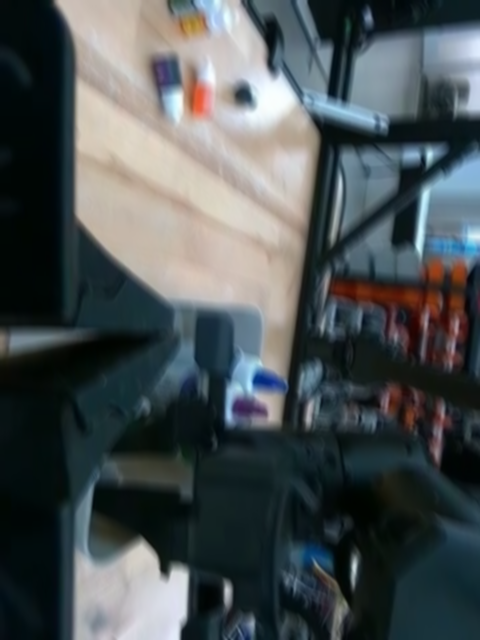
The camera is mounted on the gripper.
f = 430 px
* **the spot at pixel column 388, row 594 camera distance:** 16.7 cm
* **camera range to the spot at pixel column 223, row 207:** 44.8 cm
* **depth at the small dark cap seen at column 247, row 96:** 43.1 cm
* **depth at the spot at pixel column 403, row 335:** 218.0 cm
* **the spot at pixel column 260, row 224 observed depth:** 54.1 cm
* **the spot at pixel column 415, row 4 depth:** 65.7 cm
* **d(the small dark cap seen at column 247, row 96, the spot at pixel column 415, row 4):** 45.1 cm
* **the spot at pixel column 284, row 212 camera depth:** 60.6 cm
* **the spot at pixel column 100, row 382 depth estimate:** 6.5 cm
